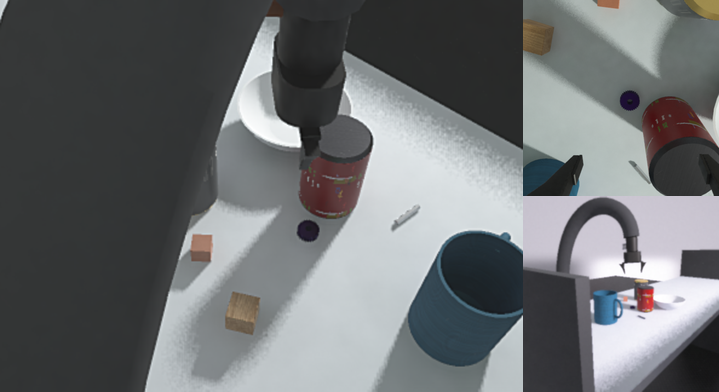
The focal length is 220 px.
Euclidean the can at pixel 677,147–point 634,127: 12.3 cm.
depth offset the cube at pixel 533,37 relative to the can at pixel 677,147: 4.7 cm.
the gear at pixel 629,104 depth: 28.7 cm.
